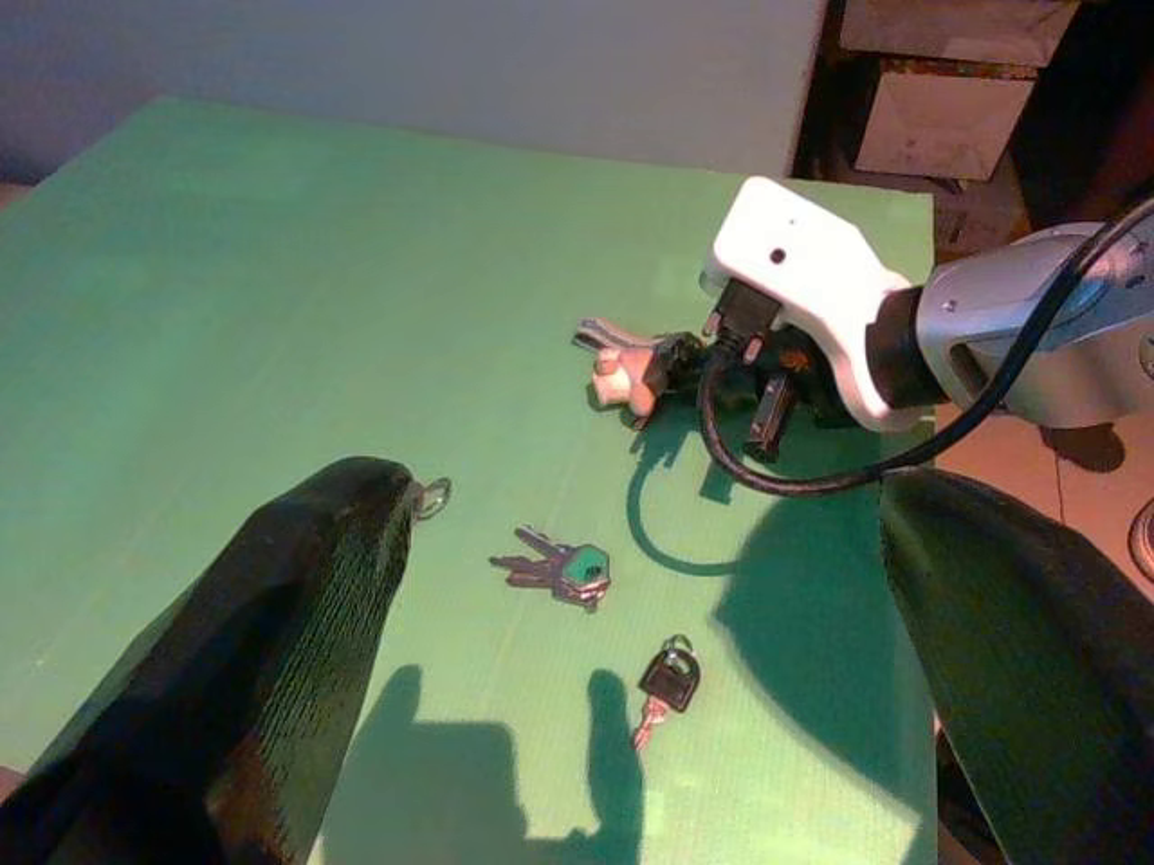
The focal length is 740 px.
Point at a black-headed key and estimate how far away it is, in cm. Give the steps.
Position in the image: (666, 682)
Edges: (636, 748), (689, 641)
Size in the image = sqrt((689 - 636)^2 + (748 - 641)^2) = 119 px
Actual size: about 4.7 cm
Distance = focal length * actual size / size in the image = 740 * 4.7 / 119 = 29.2 cm
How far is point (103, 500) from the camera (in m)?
0.342
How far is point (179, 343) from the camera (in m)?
0.403
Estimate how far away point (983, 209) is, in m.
0.952
